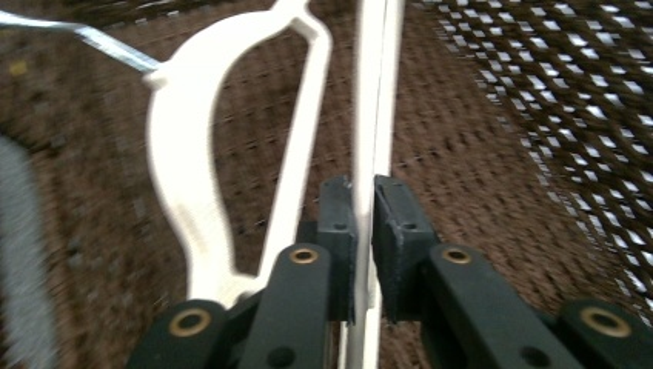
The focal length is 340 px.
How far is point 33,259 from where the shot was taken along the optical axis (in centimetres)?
10.8

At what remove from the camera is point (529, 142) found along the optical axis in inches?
8.98

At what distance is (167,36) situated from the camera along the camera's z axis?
0.24m

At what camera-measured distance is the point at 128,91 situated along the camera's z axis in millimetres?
222

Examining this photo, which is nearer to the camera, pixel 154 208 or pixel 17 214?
pixel 17 214

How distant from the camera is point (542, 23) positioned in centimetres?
19.1

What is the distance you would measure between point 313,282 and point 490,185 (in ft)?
0.62

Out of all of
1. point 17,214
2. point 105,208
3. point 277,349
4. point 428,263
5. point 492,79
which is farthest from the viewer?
point 492,79

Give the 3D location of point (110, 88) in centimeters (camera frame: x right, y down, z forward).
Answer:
(-14.5, -6.4, 22.1)

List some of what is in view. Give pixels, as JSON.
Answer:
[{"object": "white hanger", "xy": [378, 100]}]

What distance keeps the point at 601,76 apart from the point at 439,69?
0.333 ft

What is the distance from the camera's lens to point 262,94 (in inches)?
9.08

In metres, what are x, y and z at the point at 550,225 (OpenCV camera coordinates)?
(0.141, 0.026, 0.209)

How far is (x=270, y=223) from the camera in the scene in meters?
0.20

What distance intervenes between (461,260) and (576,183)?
188 millimetres

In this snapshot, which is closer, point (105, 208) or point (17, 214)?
point (17, 214)

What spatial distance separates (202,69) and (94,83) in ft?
0.39

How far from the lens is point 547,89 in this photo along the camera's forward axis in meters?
0.20
